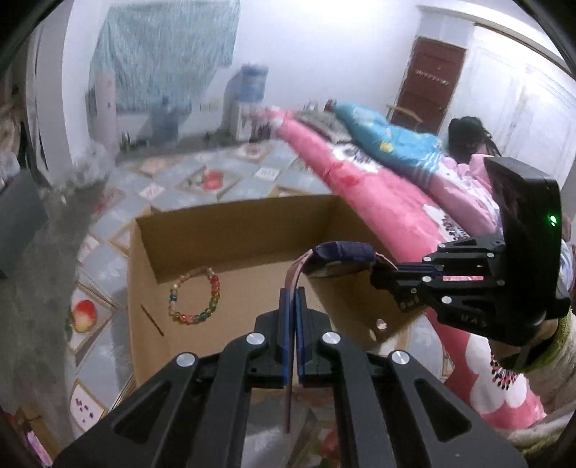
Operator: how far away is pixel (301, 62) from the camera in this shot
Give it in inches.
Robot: ~60.7 inches
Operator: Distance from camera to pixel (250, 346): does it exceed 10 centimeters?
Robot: no
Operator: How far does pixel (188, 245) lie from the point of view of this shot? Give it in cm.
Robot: ~27.8 centimeters
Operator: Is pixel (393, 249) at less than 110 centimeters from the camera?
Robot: yes
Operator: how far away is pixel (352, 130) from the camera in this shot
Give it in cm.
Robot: ~75.7 centimeters
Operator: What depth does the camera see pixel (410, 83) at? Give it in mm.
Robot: ~1948 millimeters
